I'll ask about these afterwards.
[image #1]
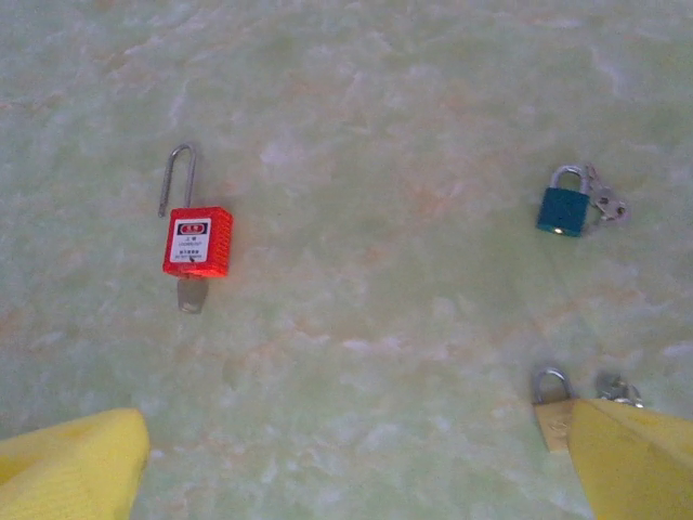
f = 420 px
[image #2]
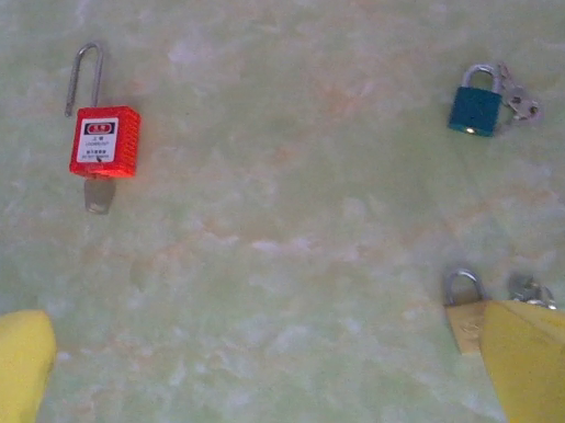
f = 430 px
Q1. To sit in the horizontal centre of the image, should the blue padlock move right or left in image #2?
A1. left

